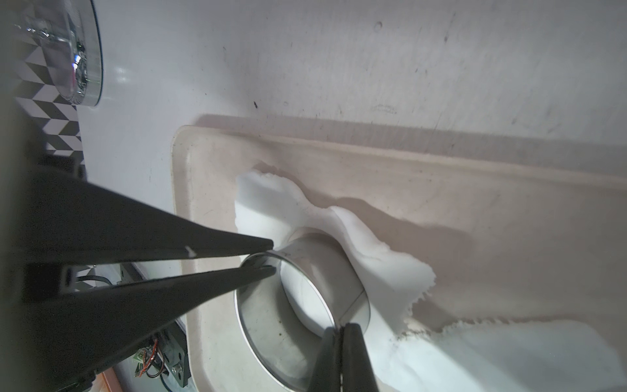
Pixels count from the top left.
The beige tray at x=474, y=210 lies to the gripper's right.
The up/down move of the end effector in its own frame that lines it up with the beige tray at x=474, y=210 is 0.046 metres up.
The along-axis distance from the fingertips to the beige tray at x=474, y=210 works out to 0.015 metres.
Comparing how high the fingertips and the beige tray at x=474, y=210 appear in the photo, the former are lower.
